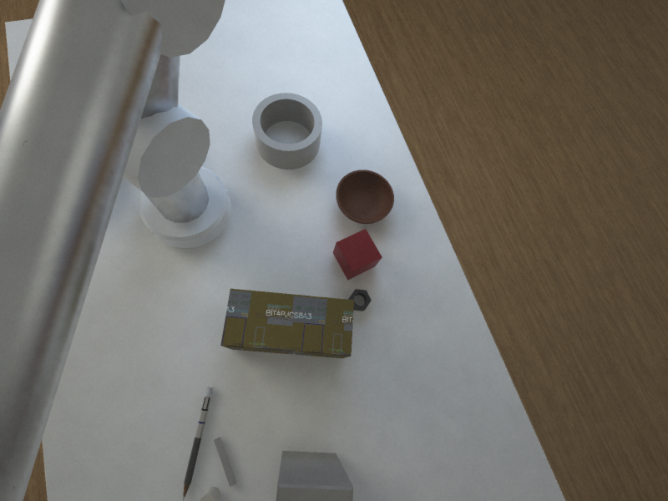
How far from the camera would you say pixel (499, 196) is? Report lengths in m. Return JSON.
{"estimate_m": 1.459}

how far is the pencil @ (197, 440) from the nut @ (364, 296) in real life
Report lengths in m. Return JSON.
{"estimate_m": 0.258}

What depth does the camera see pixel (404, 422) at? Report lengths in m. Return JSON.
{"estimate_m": 0.439}

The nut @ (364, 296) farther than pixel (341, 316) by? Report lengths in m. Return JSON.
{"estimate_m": 0.077}

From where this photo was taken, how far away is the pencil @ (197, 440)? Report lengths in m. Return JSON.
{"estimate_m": 0.404}

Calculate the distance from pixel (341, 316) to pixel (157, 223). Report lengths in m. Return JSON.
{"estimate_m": 0.260}

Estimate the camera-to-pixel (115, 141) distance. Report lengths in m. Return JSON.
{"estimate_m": 0.215}

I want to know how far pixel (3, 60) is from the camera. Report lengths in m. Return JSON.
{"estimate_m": 1.417}

